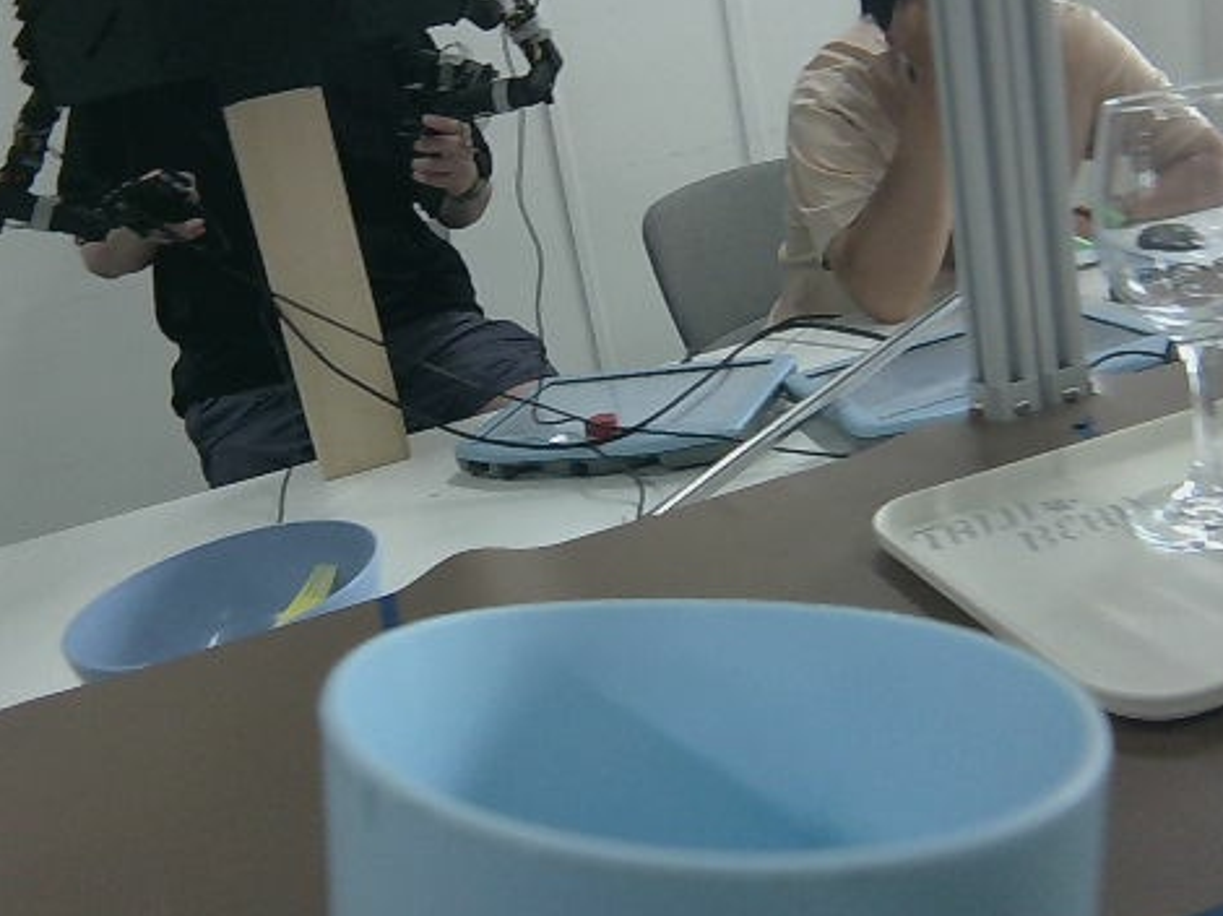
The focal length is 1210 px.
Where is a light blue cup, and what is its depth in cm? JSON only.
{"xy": [703, 789], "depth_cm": 18.3}
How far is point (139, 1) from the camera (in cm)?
113.9
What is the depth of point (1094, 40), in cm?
153.1
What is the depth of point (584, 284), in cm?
263.0
